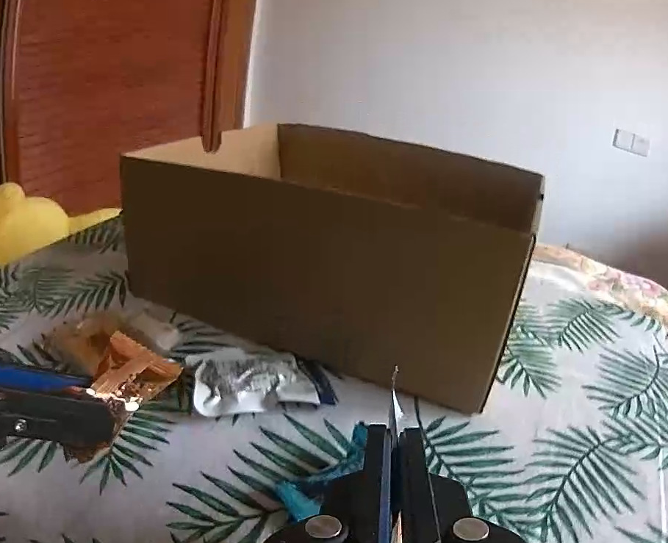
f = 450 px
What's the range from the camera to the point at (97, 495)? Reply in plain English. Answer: In camera coordinates, the point at (97, 495) has a depth of 7.3 inches.
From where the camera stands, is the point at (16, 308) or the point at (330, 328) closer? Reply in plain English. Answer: Of the point at (330, 328) and the point at (16, 308), the one nearer the lens is the point at (330, 328).
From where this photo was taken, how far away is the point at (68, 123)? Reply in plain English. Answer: The scene depth at the point at (68, 123) is 34.7 inches.
